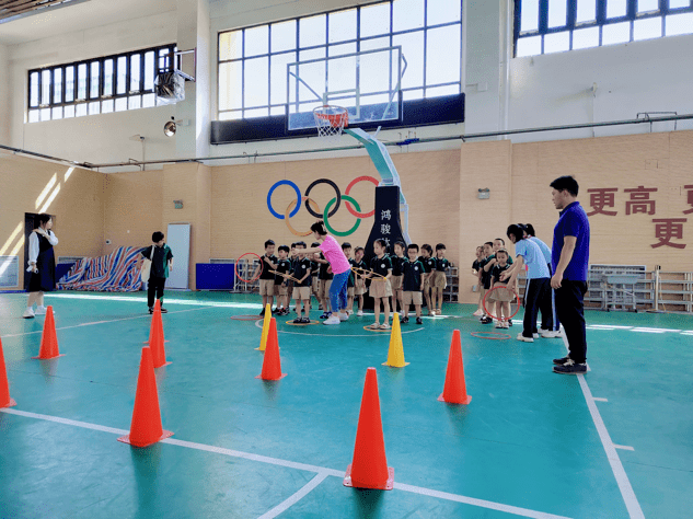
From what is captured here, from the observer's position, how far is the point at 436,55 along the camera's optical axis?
47.3 feet

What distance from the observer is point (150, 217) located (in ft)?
60.6

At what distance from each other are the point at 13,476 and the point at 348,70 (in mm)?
13556

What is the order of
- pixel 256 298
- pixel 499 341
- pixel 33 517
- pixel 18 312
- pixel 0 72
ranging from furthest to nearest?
pixel 0 72 → pixel 256 298 → pixel 18 312 → pixel 499 341 → pixel 33 517

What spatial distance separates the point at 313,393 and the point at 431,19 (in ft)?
46.0

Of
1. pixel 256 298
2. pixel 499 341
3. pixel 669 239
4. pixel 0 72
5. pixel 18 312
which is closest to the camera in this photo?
pixel 499 341

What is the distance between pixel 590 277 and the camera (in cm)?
1238

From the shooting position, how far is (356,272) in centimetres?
943

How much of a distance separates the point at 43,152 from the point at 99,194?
387cm

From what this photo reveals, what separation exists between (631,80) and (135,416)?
14.9 meters

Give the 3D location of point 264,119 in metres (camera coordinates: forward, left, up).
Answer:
(16.66, 3.13, 5.32)

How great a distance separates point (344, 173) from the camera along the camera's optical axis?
1540 cm

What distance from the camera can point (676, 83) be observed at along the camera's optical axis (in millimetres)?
12164

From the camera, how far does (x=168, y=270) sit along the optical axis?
10242 millimetres

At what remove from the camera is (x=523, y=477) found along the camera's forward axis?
8.66 ft

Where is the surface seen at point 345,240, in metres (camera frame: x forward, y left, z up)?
(15.61, 0.04, 0.68)

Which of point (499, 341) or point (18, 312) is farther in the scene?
point (18, 312)

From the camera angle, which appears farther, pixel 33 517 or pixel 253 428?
pixel 253 428

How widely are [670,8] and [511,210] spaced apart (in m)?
6.99

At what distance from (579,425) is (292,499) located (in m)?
2.41

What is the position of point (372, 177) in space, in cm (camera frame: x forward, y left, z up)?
(1504, -91, 281)

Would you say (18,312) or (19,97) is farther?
(19,97)

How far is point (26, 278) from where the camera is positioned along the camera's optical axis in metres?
16.6
